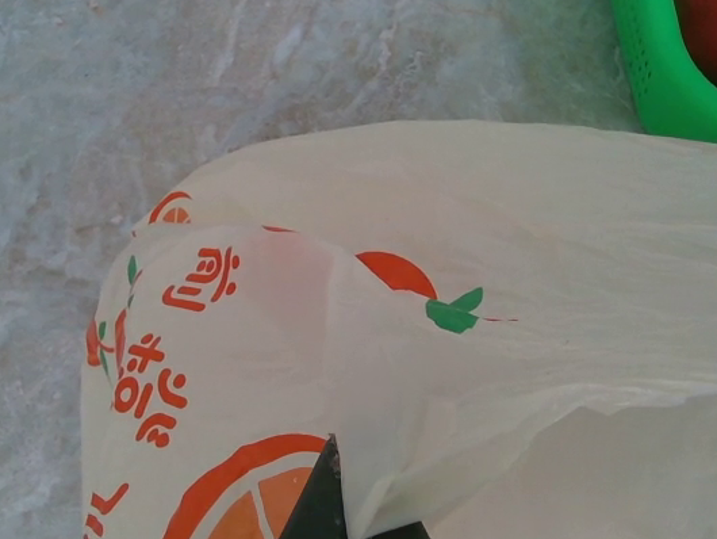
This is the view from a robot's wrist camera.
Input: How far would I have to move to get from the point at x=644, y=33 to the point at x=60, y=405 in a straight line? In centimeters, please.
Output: Approximately 40.4 cm.
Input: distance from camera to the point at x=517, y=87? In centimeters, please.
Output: Approximately 36.3 cm.
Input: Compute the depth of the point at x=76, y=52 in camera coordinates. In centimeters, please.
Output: Approximately 38.8 cm.
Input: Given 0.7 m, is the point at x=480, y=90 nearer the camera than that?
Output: Yes.
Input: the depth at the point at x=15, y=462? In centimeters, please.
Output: Approximately 33.0 cm.
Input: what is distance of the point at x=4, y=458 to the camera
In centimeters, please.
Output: Approximately 33.1 cm.
